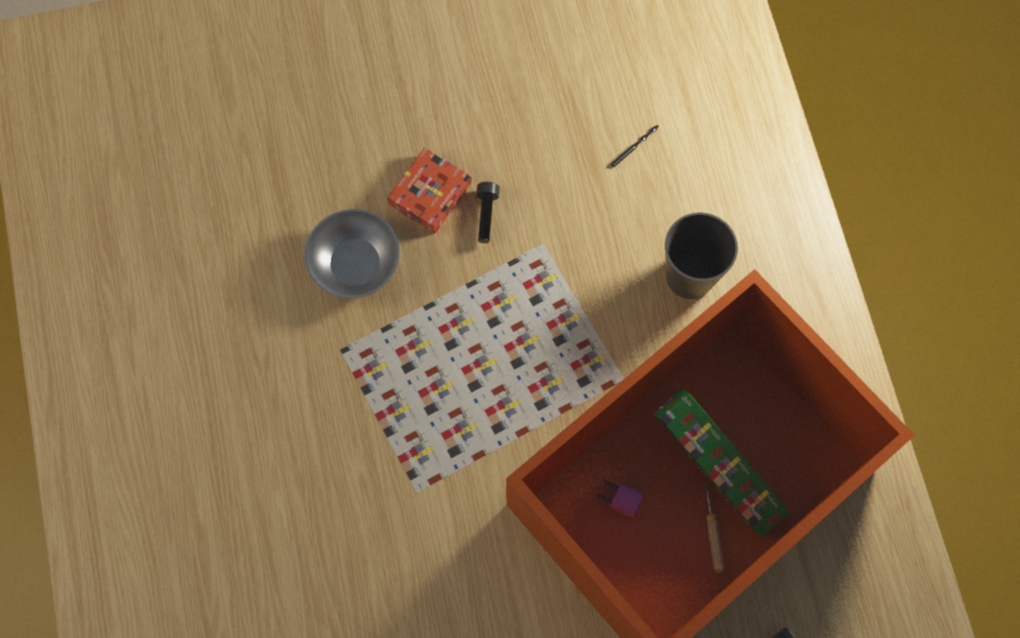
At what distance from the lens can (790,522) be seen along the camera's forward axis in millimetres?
1649

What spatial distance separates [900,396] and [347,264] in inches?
53.20

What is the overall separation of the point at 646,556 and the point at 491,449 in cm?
23.1

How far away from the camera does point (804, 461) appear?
1.672m

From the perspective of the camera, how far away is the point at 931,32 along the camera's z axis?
114.18 inches

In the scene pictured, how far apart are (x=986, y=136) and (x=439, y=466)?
1678 mm

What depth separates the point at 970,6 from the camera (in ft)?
9.576

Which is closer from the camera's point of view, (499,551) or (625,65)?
(499,551)

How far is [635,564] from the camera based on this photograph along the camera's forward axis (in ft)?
5.360

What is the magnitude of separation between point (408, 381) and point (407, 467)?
0.362 feet

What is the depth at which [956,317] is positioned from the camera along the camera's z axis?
106.51 inches

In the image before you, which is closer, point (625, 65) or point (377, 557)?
point (377, 557)

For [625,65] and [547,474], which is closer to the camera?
[547,474]

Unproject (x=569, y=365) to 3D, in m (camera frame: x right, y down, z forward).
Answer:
(0.075, 0.059, 1.712)

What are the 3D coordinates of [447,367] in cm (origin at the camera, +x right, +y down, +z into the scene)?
(-7.9, 6.1, 171.2)

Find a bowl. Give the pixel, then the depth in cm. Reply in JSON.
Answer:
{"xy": [351, 254], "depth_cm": 175.4}

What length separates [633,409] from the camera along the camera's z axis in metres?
1.692

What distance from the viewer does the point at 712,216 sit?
165.8cm
